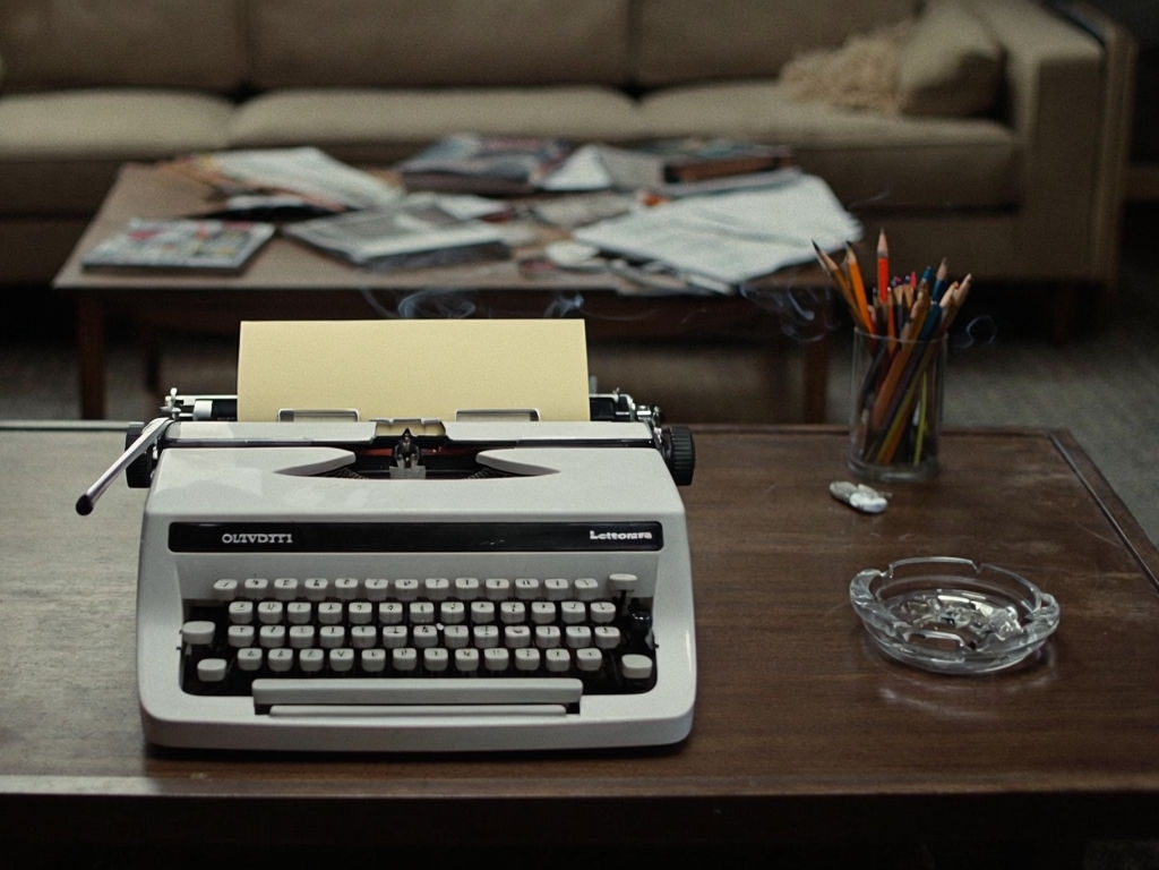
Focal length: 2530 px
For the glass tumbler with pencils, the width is 0.07 meters.
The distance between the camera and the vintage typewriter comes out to 1.53 meters.
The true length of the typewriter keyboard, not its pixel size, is 0.28 meters.
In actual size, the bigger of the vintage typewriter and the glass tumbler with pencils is the vintage typewriter.
